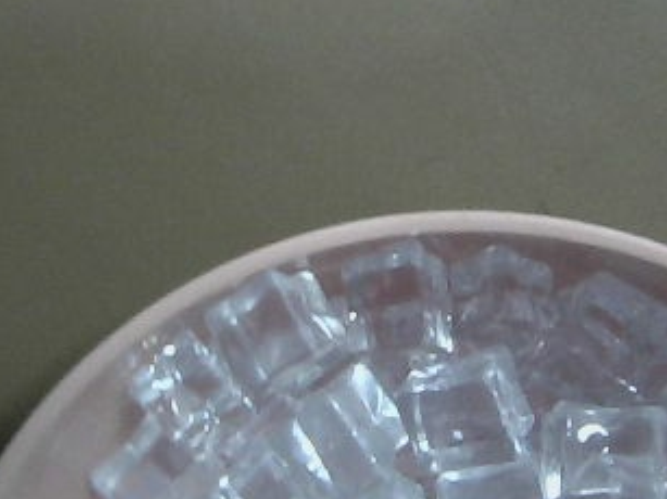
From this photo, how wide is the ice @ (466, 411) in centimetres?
2.7 cm.
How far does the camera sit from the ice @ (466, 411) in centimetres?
22.5 cm.
